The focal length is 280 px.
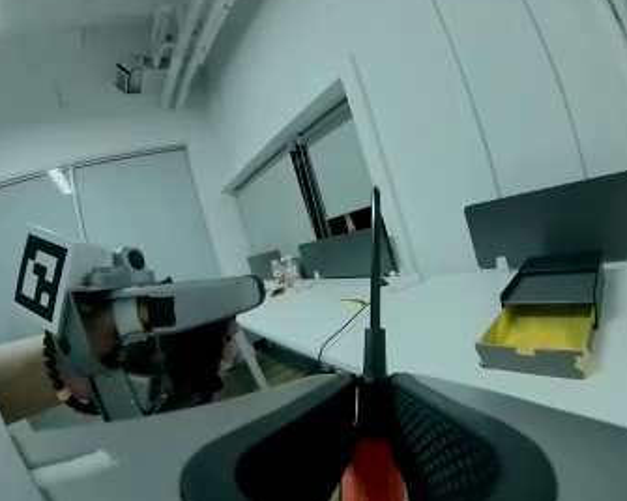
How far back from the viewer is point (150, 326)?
185 mm

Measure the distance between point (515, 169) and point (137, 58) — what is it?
3.40 m

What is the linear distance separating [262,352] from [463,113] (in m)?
2.85

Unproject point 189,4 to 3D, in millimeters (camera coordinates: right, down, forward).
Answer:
(-972, -1716, 1603)

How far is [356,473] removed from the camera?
106mm

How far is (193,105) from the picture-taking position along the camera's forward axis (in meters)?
2.98

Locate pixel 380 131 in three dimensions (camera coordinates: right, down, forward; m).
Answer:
(0.294, -0.545, 1.194)

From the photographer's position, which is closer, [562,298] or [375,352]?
[375,352]

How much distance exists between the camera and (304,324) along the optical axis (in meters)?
1.08

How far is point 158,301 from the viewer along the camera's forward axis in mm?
184

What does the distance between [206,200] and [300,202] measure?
4.528 ft

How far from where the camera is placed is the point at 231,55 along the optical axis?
221.9 cm

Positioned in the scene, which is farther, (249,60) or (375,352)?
(249,60)

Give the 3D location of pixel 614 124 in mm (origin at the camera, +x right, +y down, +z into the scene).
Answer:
(838, -364, 473)

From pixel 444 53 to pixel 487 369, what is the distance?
1.06 m

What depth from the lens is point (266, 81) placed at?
1850 millimetres

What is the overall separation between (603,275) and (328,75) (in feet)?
4.87

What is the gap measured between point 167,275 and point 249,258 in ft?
2.78

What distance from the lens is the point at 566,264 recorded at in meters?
0.51

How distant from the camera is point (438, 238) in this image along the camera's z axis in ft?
3.63

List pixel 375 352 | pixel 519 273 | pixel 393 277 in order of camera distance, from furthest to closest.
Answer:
pixel 393 277 > pixel 519 273 > pixel 375 352

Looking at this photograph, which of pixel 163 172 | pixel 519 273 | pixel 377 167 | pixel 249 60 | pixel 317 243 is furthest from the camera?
pixel 163 172

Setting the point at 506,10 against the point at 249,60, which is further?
the point at 249,60
